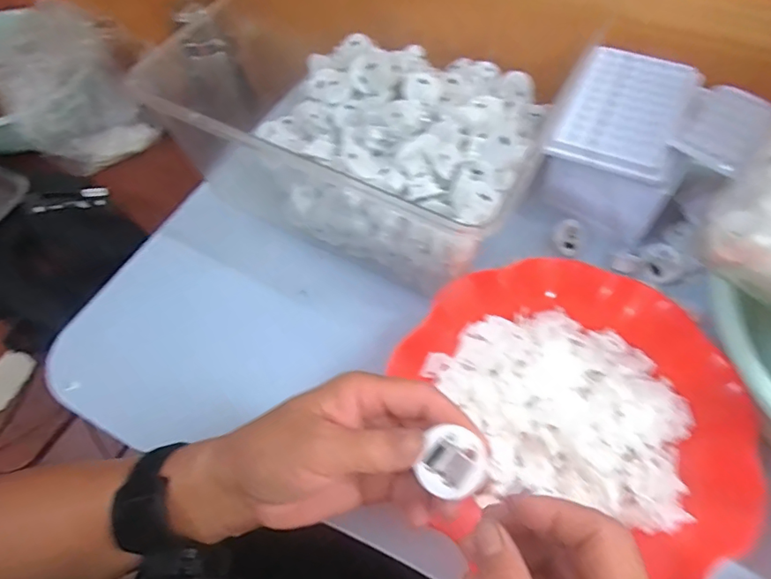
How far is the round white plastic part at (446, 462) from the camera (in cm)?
24.5
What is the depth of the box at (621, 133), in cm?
45.8
